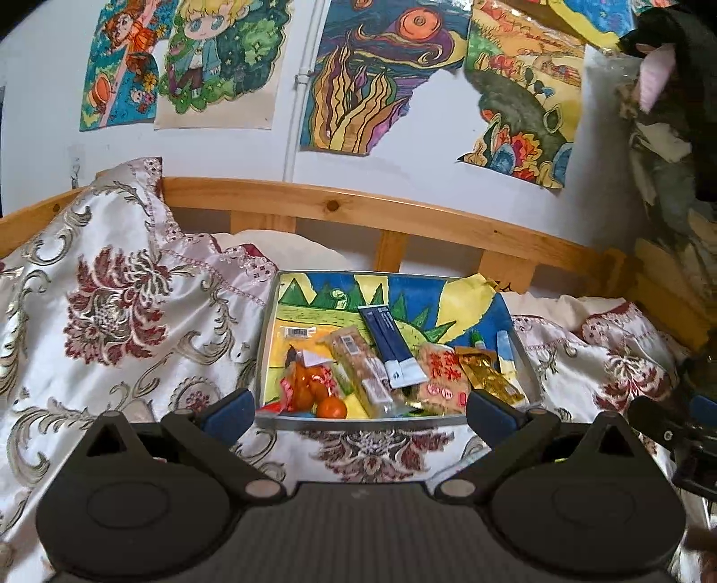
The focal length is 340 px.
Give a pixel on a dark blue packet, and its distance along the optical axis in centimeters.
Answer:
[391,345], 41.7 centimeters

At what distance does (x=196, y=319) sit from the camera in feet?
1.272

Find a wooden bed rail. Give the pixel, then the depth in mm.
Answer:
(359, 211), 525 mm

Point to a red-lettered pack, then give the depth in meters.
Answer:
(442, 375), 0.394 meters

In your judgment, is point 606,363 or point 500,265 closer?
point 606,363

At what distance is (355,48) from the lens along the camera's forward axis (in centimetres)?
44.4

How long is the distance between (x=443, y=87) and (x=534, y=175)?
9.52 inches

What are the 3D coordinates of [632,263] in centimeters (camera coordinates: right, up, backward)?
(57.5, 10.1, -52.4)

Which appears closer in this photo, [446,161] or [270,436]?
[270,436]

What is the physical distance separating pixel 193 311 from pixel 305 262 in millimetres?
197

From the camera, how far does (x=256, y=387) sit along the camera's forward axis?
36.4 centimetres

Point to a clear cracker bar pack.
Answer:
[361, 372]

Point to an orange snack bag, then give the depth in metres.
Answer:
[309, 387], 0.356 metres

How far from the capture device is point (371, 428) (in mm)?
349

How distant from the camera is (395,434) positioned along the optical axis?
350 millimetres

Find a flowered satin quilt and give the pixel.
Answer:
(121, 314)

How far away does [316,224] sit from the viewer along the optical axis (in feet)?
1.774

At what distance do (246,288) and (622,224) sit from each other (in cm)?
79.2

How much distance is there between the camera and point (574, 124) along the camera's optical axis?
483mm

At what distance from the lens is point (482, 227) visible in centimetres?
53.2

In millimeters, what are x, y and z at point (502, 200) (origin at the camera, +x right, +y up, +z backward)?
(272, 214, -572)

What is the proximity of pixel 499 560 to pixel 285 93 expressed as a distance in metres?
0.632

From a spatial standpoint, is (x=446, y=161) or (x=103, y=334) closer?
(x=103, y=334)
